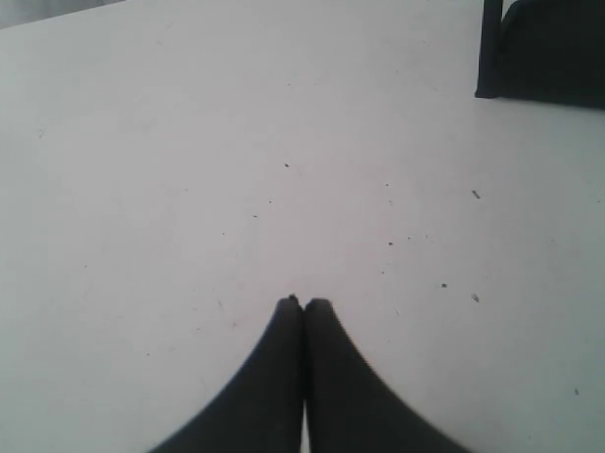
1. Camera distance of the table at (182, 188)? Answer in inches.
~15.3 in
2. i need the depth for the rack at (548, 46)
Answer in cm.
~42.5 cm
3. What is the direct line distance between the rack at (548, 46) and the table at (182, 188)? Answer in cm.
~34.1 cm
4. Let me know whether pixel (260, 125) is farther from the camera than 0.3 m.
Yes
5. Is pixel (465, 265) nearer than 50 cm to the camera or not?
Yes
